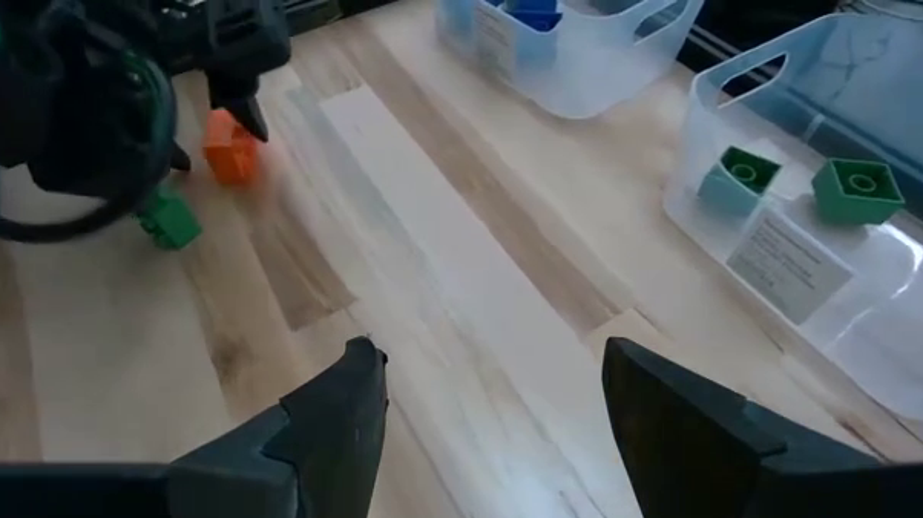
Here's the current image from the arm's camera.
[request] Which of the two gets the larger horizontal pixel coordinate, the orange block near (230, 143) or the green block near (857, 192)?
[reply] the green block
[request] Would pushing the green block near (857, 192) toward the gripper mean moving it rightward in the camera's view?
[reply] no
[request] If the photo were flipped horizontally, which side would the orange block near (230, 143) be on, left or right?
[reply] right
